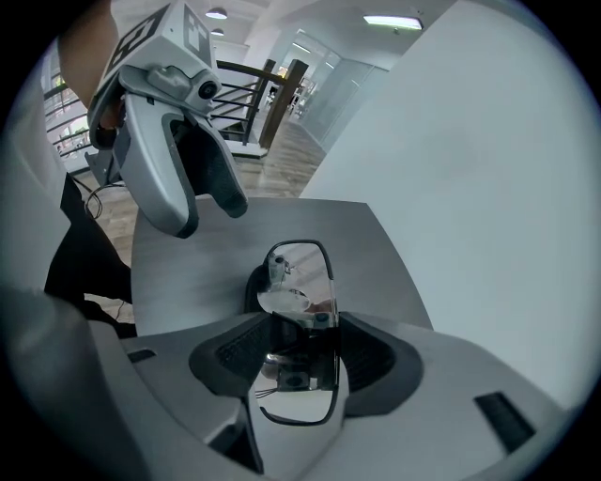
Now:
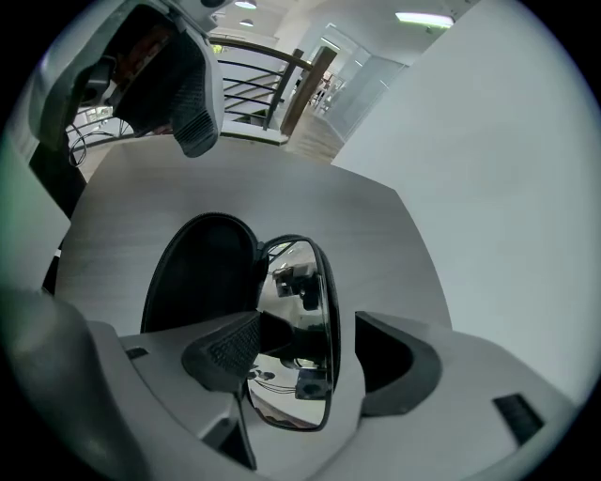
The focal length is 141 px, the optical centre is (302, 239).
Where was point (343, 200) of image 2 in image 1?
[325, 229]
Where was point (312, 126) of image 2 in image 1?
[288, 133]
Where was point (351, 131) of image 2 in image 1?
[326, 134]
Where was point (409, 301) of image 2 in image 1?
[379, 291]
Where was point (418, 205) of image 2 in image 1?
[386, 214]
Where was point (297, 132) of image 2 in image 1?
[275, 143]
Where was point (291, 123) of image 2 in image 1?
[269, 136]
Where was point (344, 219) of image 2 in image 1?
[327, 244]
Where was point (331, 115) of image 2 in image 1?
[306, 119]
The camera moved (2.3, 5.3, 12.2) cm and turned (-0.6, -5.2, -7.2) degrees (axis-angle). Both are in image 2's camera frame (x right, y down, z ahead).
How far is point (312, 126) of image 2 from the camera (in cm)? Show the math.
Match in image 1: (288, 133)
Lens distortion: too large to triangulate
Depth ~ 251.9 cm
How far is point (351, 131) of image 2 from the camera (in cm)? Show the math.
Match in image 1: (326, 134)
Lens distortion: too large to triangulate
Depth ~ 265.8 cm
